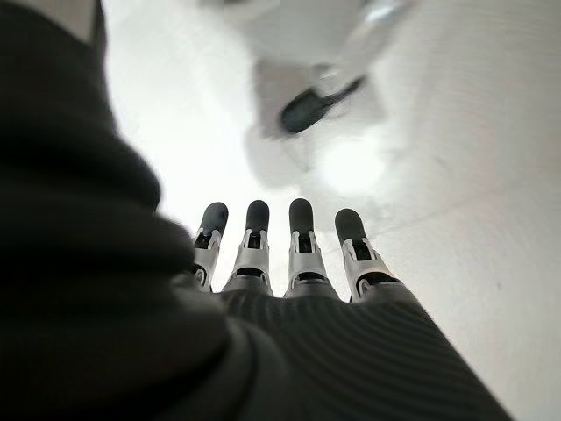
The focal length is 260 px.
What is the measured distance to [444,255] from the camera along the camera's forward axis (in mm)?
380

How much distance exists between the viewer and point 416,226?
15.06 inches

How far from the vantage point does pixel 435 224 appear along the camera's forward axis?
1.240ft

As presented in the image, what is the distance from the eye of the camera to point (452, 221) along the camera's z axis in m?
0.374

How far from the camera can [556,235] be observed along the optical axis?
0.348m

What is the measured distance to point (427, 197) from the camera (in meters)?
0.376

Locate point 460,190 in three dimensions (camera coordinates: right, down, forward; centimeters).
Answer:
(28.7, -3.1, 36.6)

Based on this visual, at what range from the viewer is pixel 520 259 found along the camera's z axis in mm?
362

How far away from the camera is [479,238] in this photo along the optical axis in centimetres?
37.0

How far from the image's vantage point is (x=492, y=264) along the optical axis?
1.215ft
